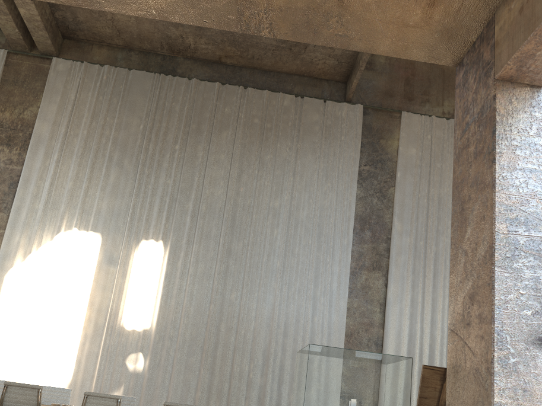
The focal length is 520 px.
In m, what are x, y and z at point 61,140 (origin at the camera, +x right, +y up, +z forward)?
(-4.85, 1.44, 12.26)

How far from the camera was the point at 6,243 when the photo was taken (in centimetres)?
1125

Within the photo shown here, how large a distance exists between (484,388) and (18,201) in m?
11.2

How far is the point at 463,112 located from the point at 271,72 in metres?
10.2

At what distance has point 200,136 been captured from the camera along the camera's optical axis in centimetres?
1272

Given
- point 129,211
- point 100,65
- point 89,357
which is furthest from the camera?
point 100,65

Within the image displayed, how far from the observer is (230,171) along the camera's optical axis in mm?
12404

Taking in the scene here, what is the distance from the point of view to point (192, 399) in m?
10.4

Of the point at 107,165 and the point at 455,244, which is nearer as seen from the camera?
the point at 455,244

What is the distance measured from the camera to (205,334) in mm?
10983

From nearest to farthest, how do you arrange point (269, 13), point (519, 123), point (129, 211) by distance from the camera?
point (519, 123) → point (269, 13) → point (129, 211)

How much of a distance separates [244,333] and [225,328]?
1.40ft

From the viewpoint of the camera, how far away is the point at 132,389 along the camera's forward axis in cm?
1033

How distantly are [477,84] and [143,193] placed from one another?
30.4ft

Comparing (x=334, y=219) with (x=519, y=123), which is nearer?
(x=519, y=123)

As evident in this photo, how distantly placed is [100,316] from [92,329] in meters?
0.31

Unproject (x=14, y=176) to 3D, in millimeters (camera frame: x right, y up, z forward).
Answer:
(-5898, 609, 12041)

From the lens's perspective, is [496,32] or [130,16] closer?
[496,32]

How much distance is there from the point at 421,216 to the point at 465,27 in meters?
8.94

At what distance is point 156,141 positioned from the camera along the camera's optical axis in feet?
41.2

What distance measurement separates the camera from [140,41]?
13.3 metres

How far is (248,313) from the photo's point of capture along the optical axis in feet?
36.8

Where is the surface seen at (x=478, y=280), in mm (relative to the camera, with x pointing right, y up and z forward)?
(1292, -485, 3250)
